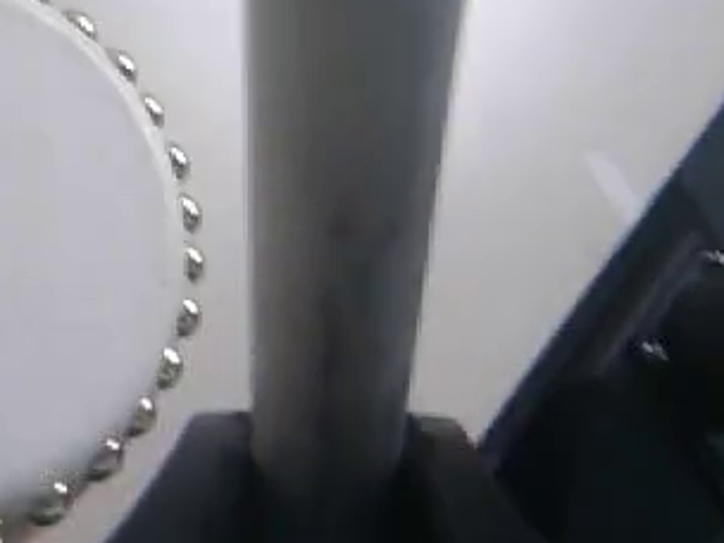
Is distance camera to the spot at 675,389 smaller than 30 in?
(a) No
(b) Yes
(b)
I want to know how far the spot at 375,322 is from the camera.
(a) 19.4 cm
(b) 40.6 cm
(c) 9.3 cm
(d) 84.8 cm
(c)
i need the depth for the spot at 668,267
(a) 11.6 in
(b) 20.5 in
(b)
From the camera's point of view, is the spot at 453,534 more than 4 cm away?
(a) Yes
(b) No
(a)
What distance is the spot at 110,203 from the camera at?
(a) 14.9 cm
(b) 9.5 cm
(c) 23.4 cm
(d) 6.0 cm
(c)
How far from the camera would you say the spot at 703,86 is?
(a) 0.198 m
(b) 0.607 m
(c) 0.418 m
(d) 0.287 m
(b)
